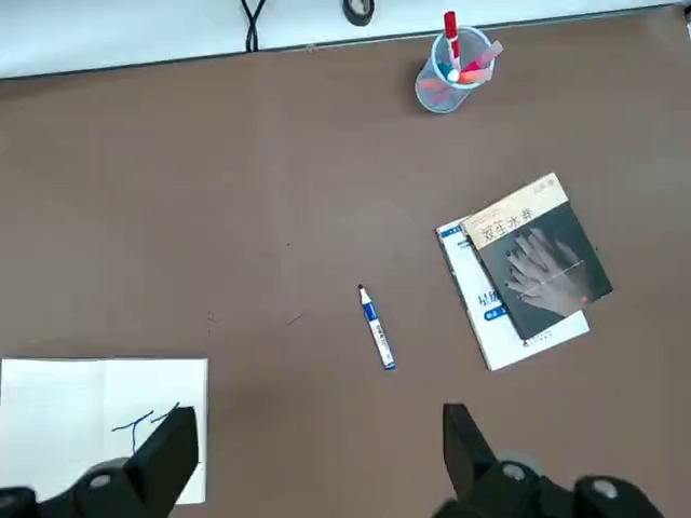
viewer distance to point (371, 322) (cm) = 63.9
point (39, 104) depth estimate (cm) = 62.8
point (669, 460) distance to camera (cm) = 66.9
